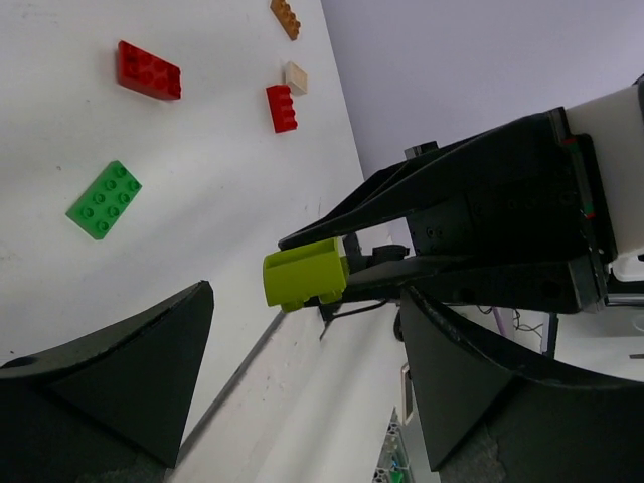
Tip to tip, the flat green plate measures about 2.5 in.
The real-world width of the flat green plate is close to 1.3 in.
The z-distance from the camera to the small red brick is 21.9 in.
